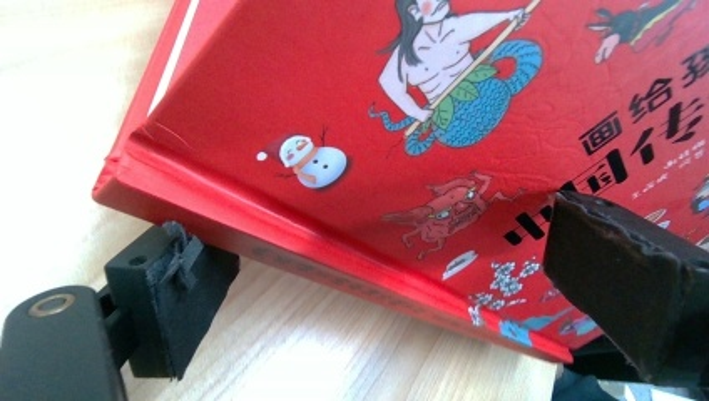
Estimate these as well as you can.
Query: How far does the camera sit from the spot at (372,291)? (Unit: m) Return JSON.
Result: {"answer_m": 0.100}
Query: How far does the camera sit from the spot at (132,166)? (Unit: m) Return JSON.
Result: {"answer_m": 0.064}
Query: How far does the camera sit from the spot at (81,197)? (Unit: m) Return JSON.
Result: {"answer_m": 0.112}
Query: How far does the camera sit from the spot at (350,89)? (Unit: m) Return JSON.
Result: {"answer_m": 0.065}
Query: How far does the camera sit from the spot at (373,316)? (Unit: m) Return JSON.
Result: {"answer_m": 0.177}
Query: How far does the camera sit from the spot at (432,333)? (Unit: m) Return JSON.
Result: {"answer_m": 0.201}
